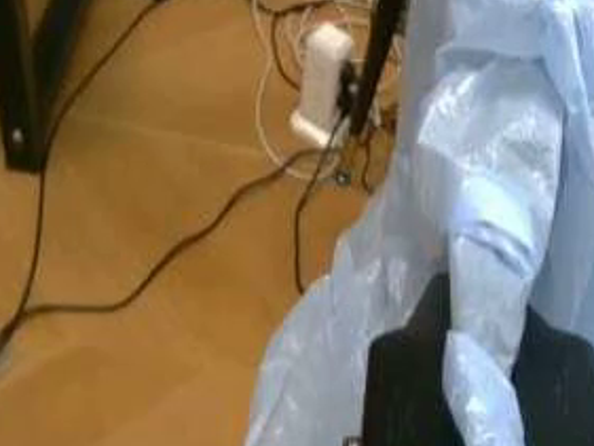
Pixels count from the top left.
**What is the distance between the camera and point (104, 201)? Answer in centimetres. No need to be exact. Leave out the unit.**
123

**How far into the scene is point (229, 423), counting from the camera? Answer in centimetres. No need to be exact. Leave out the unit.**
101

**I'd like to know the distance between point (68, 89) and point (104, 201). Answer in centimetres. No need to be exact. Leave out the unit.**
24

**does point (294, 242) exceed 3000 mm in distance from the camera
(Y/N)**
N

